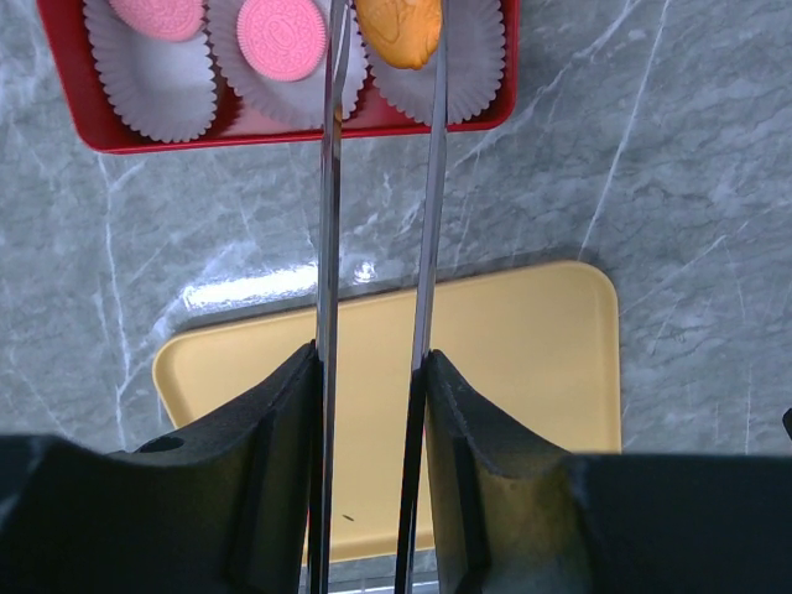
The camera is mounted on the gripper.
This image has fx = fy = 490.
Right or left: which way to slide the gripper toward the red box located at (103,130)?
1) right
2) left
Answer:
2
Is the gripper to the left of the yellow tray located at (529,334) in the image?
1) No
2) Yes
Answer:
2
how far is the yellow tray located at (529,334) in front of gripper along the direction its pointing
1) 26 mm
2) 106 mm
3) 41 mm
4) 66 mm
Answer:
2
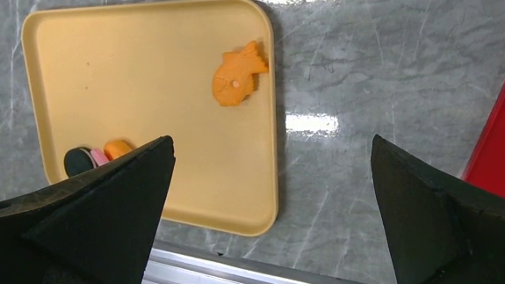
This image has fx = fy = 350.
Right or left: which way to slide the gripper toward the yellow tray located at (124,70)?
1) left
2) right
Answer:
1
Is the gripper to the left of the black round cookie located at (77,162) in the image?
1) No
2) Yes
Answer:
1
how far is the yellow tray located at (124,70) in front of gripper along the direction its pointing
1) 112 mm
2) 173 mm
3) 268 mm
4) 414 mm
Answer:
2
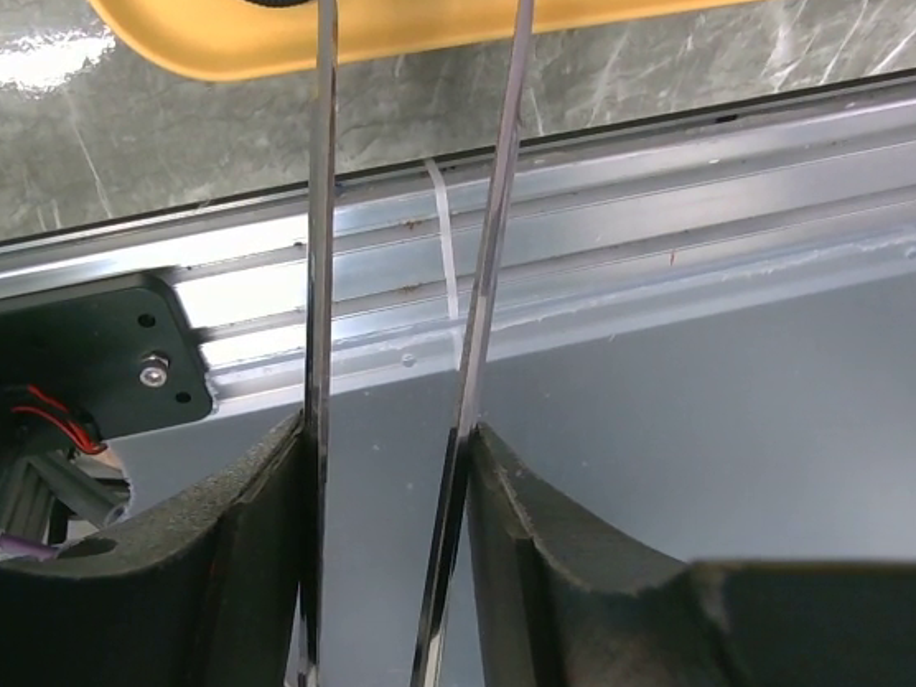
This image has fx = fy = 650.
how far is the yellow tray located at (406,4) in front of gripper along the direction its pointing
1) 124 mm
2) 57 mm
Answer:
1
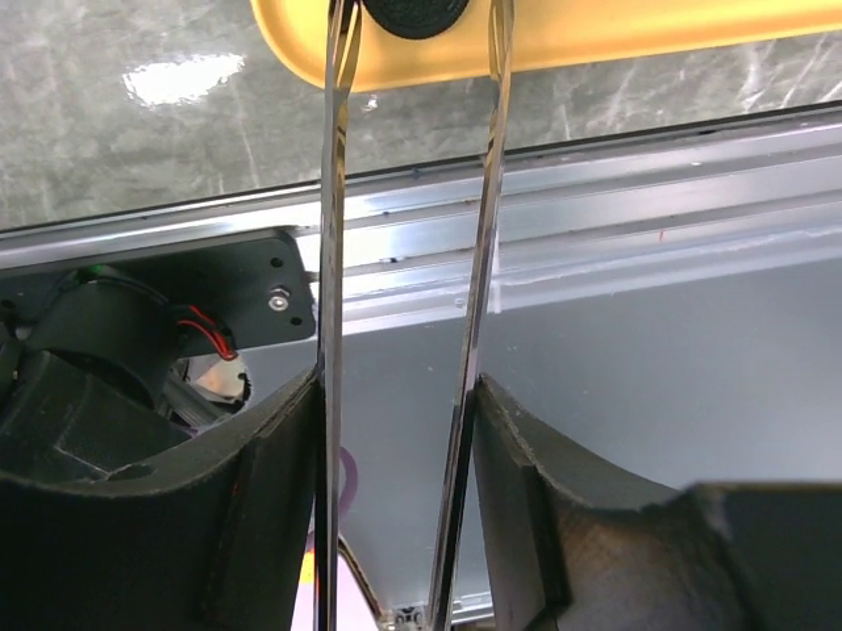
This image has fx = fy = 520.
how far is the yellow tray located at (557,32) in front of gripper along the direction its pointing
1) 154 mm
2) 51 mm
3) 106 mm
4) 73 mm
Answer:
1
